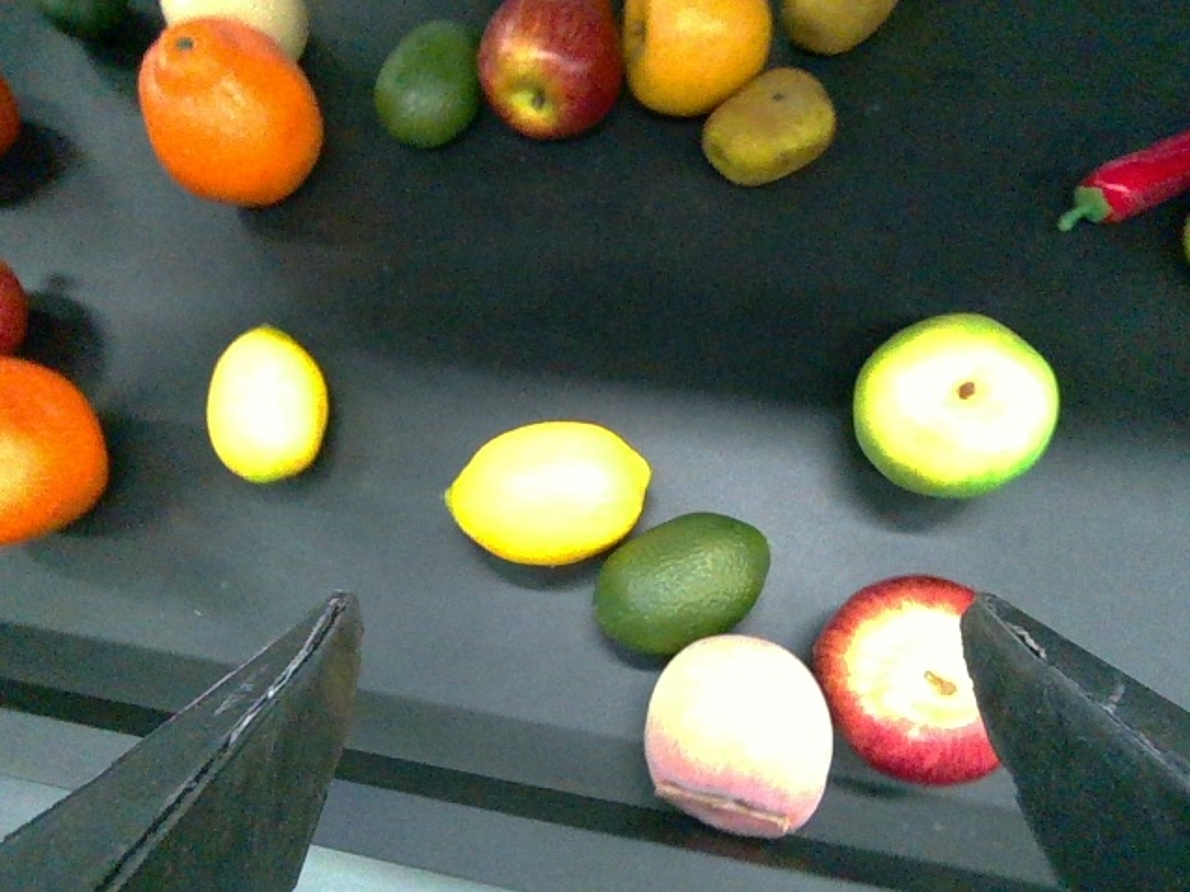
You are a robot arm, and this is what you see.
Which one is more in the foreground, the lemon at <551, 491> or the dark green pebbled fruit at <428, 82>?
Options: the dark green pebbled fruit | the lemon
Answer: the lemon
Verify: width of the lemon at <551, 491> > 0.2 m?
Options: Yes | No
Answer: No
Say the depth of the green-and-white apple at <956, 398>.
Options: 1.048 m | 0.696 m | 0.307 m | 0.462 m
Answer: 0.307 m
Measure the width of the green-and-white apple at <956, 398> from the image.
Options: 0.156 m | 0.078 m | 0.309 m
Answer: 0.078 m
